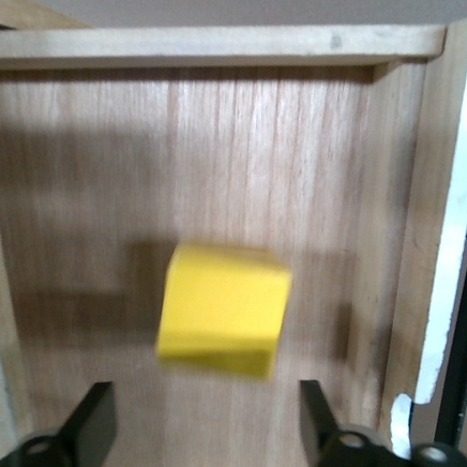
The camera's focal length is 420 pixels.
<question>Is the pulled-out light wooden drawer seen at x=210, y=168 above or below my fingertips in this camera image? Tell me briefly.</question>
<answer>In the camera image, the pulled-out light wooden drawer seen at x=210, y=168 is above the fingertips.</answer>
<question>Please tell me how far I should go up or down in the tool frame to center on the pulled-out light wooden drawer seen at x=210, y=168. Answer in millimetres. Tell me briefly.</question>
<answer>It's 92 mm up.</answer>
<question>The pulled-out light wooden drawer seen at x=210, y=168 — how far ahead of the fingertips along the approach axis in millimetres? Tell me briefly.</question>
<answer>48 mm forward.</answer>
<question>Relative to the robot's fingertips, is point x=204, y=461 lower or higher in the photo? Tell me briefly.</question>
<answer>Point x=204, y=461 is lower in the photo.</answer>
